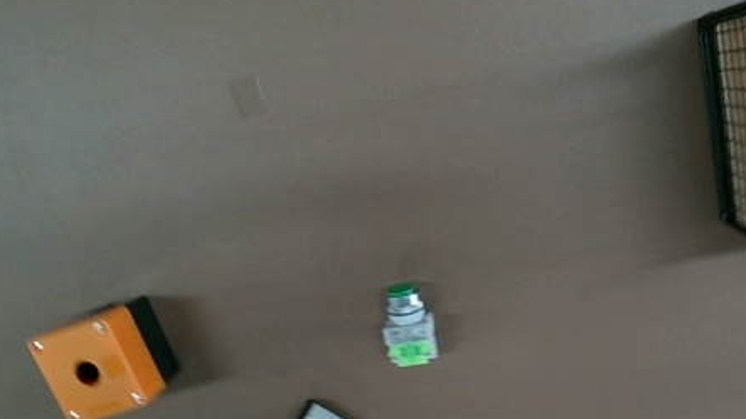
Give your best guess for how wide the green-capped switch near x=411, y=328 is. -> Side to side, the width of the green-capped switch near x=411, y=328 is about 40 mm.
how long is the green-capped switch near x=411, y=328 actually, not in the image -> The length of the green-capped switch near x=411, y=328 is about 69 mm.
